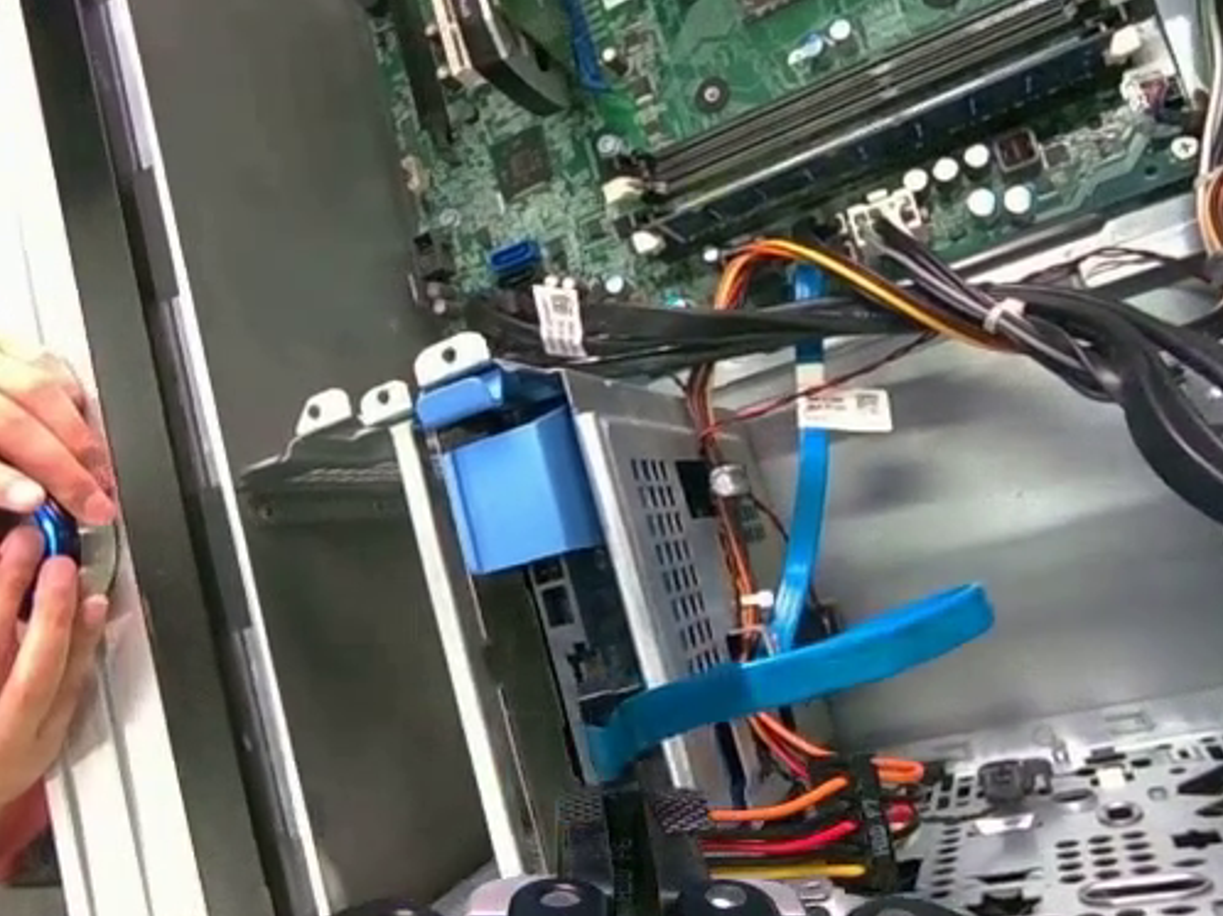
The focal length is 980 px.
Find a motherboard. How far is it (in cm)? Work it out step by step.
Pixel: (654, 65)
Opposite edges: (386, 88), (1164, 47)
Span in pixels = √((1164 − 386)² + (88 − 47)²) = 779 px
Actual span ≈ 26.5 cm
Distance = focal length × actual span / span in pixels = 980 × 26.5 / 779 = 33.3 cm
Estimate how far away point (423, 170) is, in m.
0.373
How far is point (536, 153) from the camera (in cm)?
35.4
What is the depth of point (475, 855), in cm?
28.4
